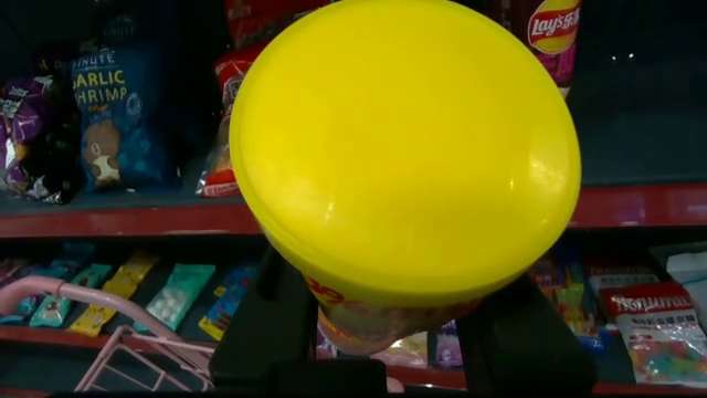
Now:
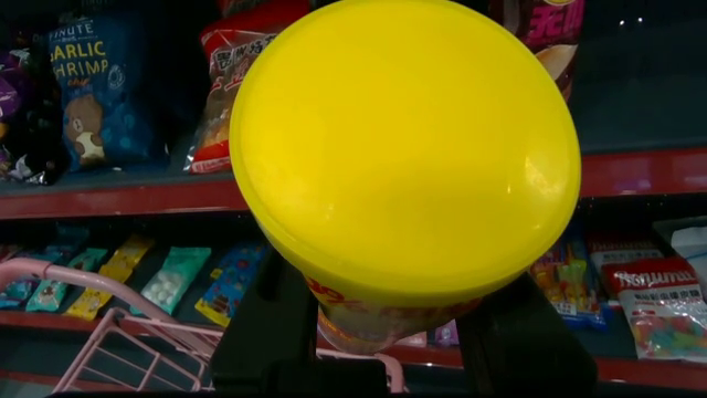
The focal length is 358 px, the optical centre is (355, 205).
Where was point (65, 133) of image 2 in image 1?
[83, 155]
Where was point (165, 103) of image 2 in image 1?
[177, 127]
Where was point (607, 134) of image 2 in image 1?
[598, 168]
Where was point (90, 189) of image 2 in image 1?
[104, 210]
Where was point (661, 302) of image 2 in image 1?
[657, 327]
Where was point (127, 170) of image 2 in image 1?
[140, 192]
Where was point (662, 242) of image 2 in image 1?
[658, 267]
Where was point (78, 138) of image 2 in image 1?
[96, 161]
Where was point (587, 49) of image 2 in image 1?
[579, 84]
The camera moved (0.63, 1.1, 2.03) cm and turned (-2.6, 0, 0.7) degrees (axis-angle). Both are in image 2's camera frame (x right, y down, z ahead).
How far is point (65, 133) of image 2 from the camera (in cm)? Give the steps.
In image 1: (83, 155)
Lens distortion: small
Corrected for the turn = (83, 155) rotated by (2.6, 0, -0.7) degrees = (80, 142)
Parallax in x = 80 - 65 = 15 px
Pixels from centre = 80 - 355 = -275 px
Depth = (focal length * move right - pixels from centre * move ahead) / parallax = (358 * 0.63 - (-275) * 2.03) / 15 = (225.54 - (-558.25)) / 15 = 783.79 / 15 = 52.3 cm
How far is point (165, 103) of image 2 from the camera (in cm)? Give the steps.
In image 1: (177, 127)
Lens distortion: small
Corrected for the turn = (177, 127) rotated by (2.6, 0, -0.7) degrees = (174, 112)
Parallax in x = 174 - 165 = 9 px, too small to triangulate
Depth by eye ~ 60.3 cm
